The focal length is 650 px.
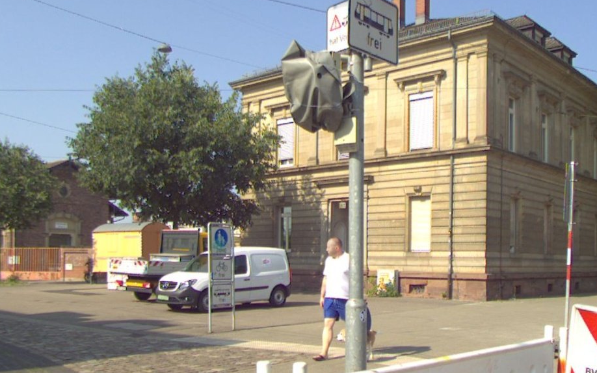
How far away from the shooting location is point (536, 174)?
87.0 feet

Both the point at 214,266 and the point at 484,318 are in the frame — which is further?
the point at 484,318

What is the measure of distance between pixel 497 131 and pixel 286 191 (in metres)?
9.97

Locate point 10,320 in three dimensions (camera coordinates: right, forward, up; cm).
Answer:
(-667, 1479, -298)

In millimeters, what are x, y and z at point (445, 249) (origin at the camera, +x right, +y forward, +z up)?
(5551, 24097, -2266)

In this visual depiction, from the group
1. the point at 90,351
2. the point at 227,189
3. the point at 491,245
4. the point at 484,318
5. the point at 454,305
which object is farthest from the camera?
the point at 227,189

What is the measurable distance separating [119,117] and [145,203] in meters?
3.19

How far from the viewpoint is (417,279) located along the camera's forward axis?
24.6 metres

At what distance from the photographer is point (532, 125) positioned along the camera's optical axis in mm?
26679

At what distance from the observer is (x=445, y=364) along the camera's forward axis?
857 centimetres

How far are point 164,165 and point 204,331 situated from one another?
37.2 ft

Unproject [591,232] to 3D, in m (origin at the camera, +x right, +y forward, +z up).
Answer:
(14.42, 31.51, -2.20)

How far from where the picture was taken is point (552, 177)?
27471 millimetres

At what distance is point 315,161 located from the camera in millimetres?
28485

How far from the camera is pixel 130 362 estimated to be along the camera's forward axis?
846cm

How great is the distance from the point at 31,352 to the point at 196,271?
328 inches

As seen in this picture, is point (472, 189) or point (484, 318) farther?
point (472, 189)

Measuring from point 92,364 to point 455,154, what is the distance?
18.2m

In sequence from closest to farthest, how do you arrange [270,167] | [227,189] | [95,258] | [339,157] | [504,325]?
[504,325] → [227,189] → [339,157] → [270,167] → [95,258]

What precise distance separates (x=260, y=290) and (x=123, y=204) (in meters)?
9.69

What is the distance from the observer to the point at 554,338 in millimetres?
11715

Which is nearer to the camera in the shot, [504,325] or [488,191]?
[504,325]

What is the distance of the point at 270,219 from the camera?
99.2ft
